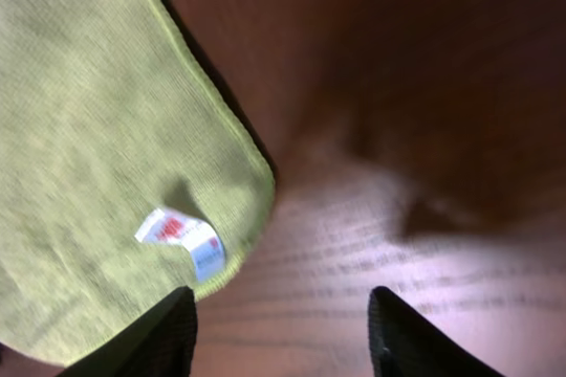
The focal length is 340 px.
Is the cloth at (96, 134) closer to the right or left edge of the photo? left
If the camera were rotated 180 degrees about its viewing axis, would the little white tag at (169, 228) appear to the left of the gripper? no
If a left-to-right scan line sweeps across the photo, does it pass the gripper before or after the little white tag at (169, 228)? after
